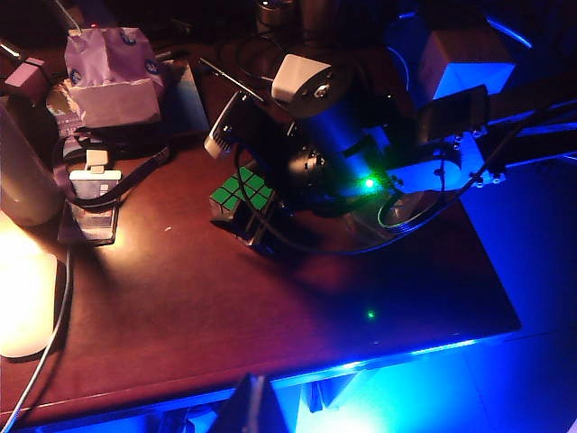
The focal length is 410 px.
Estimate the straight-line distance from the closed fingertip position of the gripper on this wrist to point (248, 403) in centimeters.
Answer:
1.2

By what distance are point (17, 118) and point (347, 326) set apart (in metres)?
0.483

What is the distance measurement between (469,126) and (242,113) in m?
0.196

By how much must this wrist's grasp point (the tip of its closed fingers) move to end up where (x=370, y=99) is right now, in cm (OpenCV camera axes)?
(6.8, -13.0, 22.5)

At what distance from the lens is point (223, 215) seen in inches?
16.80

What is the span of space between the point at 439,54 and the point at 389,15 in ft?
0.509

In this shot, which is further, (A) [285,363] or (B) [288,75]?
(B) [288,75]

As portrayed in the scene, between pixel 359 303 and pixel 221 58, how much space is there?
1.507 feet

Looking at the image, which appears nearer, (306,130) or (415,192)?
(306,130)

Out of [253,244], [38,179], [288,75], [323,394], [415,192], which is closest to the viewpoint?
[415,192]

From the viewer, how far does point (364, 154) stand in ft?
1.080

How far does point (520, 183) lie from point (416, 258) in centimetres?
134.8

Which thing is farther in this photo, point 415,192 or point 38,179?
point 38,179

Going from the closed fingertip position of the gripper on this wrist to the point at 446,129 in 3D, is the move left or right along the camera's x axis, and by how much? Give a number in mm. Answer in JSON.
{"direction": "right", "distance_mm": 126}

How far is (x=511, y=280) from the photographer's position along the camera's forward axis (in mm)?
1377

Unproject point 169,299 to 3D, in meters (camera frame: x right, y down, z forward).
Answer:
(-0.139, 0.091, 0.453)

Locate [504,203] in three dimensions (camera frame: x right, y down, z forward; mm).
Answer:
(785, -54, 1552)

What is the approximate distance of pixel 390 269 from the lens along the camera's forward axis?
48.5cm

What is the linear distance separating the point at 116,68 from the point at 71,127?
4.60 inches

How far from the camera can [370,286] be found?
472 mm

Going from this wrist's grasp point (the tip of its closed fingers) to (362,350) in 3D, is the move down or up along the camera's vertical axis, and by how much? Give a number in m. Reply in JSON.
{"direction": "down", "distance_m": 0.103}

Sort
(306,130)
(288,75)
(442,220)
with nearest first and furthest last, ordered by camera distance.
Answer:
(306,130)
(442,220)
(288,75)

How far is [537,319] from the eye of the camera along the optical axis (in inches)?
51.40

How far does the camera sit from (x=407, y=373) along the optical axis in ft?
3.904

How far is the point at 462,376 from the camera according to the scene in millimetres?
1193

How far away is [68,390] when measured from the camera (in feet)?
1.310

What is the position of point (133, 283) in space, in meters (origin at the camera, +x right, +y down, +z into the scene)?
(-0.182, 0.074, 0.460)
